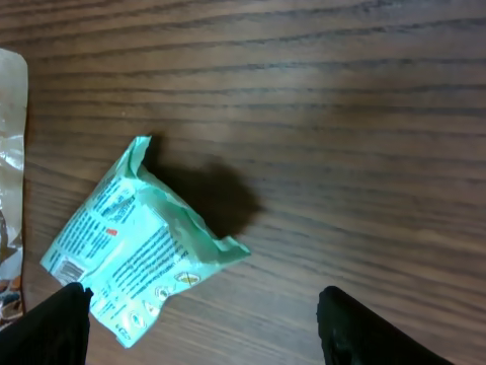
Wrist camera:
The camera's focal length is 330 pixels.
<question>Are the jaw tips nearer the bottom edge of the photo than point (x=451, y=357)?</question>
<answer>No.</answer>
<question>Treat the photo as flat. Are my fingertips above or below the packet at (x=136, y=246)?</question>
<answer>In the photo, the fingertips are below the packet at (x=136, y=246).</answer>
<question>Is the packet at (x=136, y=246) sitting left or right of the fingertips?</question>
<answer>Left, I think.</answer>
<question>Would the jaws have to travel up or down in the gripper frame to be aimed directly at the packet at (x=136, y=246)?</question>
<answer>To aim directly at the packet at (x=136, y=246), the end effector must shift, in its own frame, down.</answer>
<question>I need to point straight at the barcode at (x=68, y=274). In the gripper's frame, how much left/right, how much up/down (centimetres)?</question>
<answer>Move 8.6 cm to the left and 6.1 cm down.</answer>
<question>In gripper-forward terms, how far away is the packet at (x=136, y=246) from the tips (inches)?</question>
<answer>2.4 in.</answer>
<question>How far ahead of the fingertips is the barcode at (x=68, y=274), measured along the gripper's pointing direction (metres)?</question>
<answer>Estimated 0.082 m.</answer>
